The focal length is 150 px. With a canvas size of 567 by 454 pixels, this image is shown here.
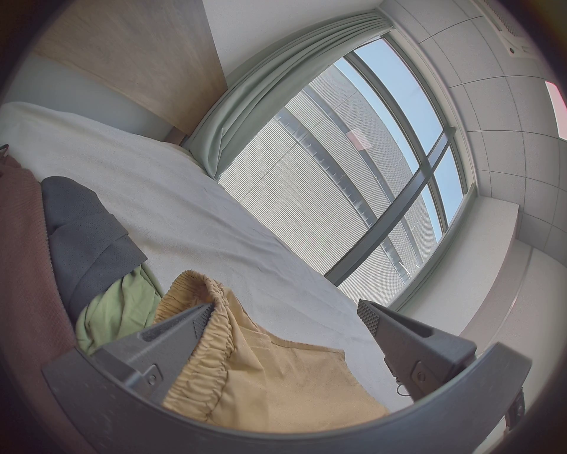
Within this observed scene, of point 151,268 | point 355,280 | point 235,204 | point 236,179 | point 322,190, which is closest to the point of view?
point 151,268

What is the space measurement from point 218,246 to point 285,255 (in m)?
0.51

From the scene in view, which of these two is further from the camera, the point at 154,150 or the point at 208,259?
the point at 154,150

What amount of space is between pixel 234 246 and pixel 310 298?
36.2cm

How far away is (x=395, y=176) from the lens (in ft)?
4.16

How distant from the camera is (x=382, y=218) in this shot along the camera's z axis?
4.364 feet

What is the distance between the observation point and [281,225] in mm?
1166

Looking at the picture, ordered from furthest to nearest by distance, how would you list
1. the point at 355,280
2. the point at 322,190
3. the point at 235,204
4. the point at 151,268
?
the point at 355,280
the point at 322,190
the point at 235,204
the point at 151,268

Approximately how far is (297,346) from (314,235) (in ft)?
3.41

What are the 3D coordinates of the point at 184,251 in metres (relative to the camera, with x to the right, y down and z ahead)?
(-0.171, 0.041, 0.234)

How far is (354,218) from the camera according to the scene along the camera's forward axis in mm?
1304

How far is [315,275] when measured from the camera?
1.01m

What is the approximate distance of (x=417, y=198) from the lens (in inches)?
50.31

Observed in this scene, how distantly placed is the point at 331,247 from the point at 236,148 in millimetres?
1097

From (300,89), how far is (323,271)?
1487 millimetres

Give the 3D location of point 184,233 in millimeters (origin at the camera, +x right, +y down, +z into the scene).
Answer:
(-195, 12, 267)

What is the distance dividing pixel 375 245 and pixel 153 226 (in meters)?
1.51

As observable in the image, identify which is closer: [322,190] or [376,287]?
[322,190]

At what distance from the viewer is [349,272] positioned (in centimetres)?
130.4

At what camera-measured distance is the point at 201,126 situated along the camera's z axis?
738 millimetres

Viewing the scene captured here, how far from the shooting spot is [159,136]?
0.61 m

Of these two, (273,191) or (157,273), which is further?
(273,191)

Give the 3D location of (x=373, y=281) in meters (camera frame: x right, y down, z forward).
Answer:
(0.957, 0.574, 1.428)
